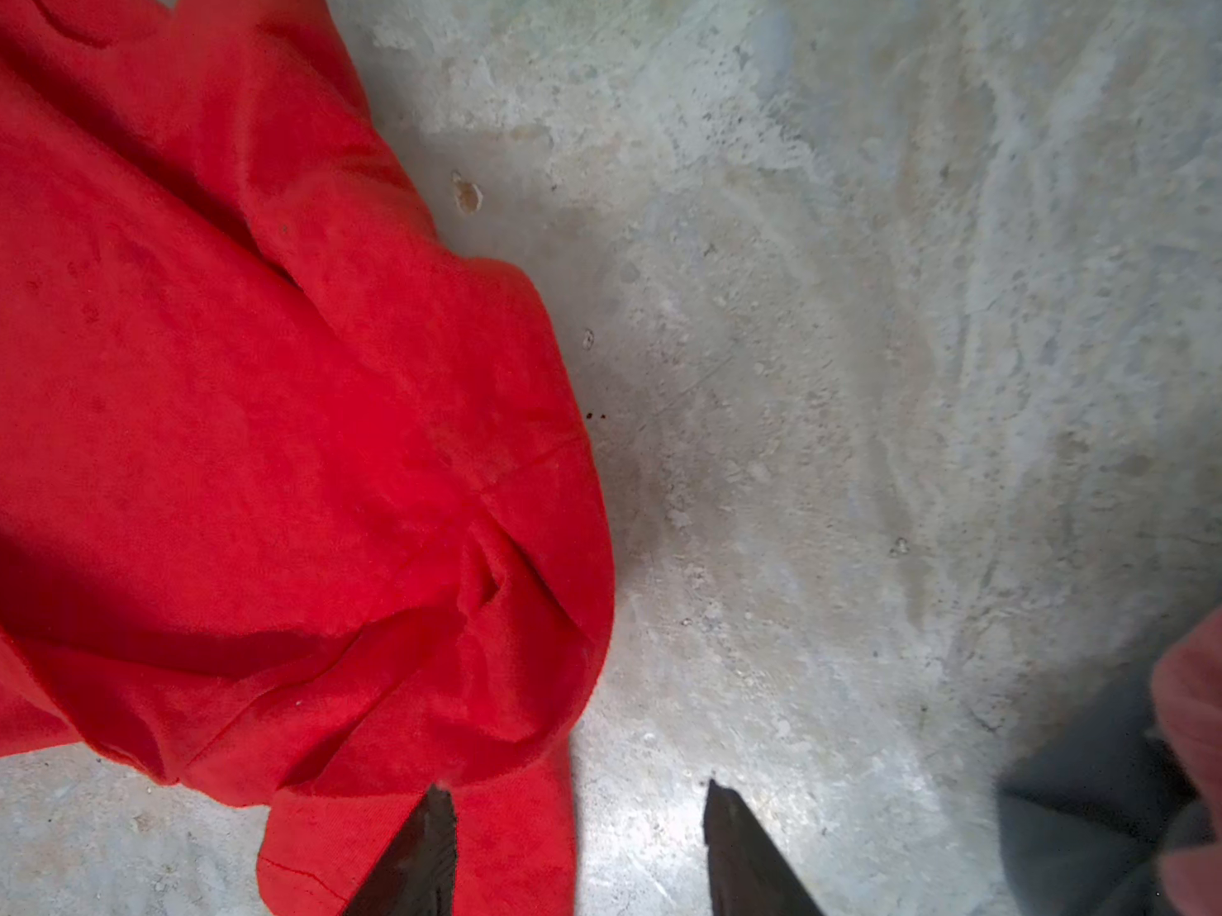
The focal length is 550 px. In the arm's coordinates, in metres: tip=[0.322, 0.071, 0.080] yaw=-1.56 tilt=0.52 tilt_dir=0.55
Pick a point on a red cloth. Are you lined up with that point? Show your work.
Red cloth: at (213, 526)
Where the gripper would land: (640, 681)
Error right in the image ≈ -0.144 m
Error up in the image ≈ 0.040 m
Image right, in the arm's axes = (cos(yaw), sin(yaw)) = (cos(-1.56), sin(-1.56)) = (0.011, -1.000)
Image up, in the arm's axes = (-sin(yaw), cos(yaw)) = (1.000, 0.011)
Move = error right · image right + error up · image up = -0.144 · (0.011, -1.000) + 0.040 · (1.000, 0.011) = (0.038, 0.144) m
New position = tip + move = (0.322, 0.071) + (0.038, 0.144) = (0.360, 0.215) m
Distance to move = √(0.038² + 0.144²) = 0.149 m
Lined up (within 0.02 m)? 0.149 ≥ 0.02, so no
